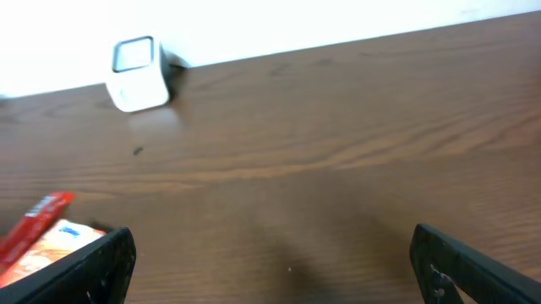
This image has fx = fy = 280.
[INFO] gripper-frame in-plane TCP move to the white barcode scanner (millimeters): 205 left; 1 up
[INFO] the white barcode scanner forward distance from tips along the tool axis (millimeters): 367
